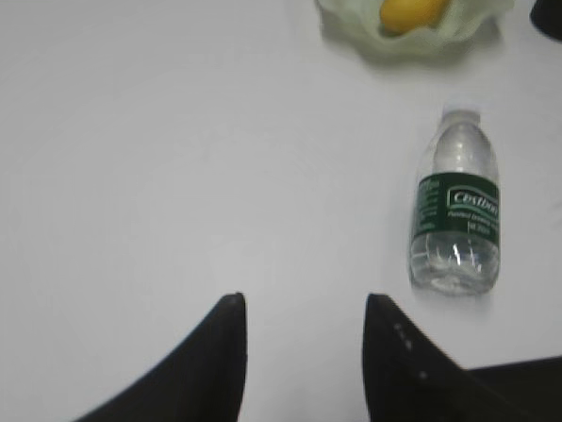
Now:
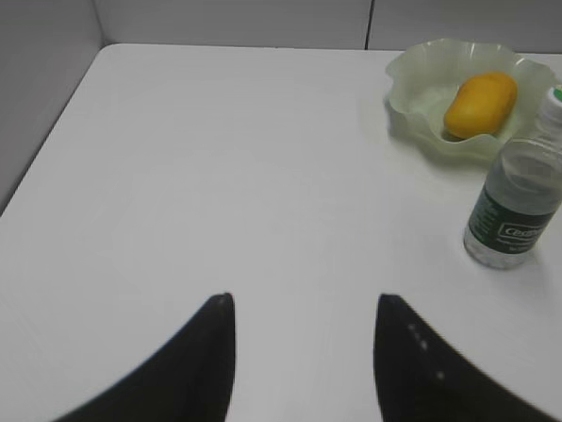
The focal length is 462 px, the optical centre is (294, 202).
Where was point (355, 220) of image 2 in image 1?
[289, 139]
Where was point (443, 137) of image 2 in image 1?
[379, 33]
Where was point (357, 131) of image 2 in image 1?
[286, 34]
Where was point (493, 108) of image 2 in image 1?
out of view
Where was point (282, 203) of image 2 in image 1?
[208, 128]
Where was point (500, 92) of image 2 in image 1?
out of view
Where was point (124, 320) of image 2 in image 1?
[43, 282]
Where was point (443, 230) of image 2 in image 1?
[383, 141]
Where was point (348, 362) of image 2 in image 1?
[292, 293]
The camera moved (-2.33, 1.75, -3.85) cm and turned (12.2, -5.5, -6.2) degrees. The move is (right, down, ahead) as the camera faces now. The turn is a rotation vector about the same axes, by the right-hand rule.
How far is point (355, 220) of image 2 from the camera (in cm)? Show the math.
Match in image 1: (289, 139)
Lens distortion: small
Without the rotation = (289, 139) rotated by (-12.2, 5.5, 6.2) degrees = (335, 240)
Parallax in x = 335 - 355 = -20 px
Pixels from centre = 335 - 294 = 41 px
Depth = (focal length · move right - pixels from centre · move ahead) / parallax = (462 · (-2.33) - 41 · (-3.85)) / (-20) = (-1076.46 - (-157.85)) / (-20) = -918.61 / (-20) = 45.9 cm
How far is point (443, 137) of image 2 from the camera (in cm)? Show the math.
Match in image 1: (379, 33)
Lens distortion: small
Without the rotation = (379, 33) rotated by (-12.2, 5.5, 6.2) degrees = (433, 147)
Parallax in x = 433 - 443 = -10 px
Pixels from centre = 433 - 294 = 139 px
Depth = (focal length · move right - pixels from centre · move ahead) / parallax = (462 · (-2.33) - 139 · (-3.85)) / (-10) = (-1076.46 - (-535.15)) / (-10) = -541.31 / (-10) = 54.1 cm
